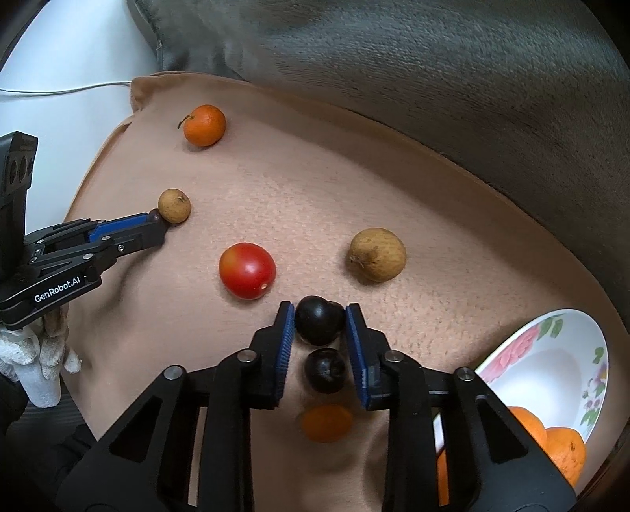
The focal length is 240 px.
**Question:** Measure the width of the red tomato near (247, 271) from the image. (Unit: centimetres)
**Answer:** 3.2 centimetres

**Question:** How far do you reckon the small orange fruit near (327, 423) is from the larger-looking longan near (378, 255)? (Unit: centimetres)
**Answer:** 9.1 centimetres

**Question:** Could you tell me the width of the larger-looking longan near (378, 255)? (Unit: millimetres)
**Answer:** 31 millimetres

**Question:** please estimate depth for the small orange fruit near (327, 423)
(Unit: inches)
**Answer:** 4.0 inches

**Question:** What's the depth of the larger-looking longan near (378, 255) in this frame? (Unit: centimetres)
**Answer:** 11.3 centimetres

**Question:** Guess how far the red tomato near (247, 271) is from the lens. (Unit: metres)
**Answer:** 0.121 metres

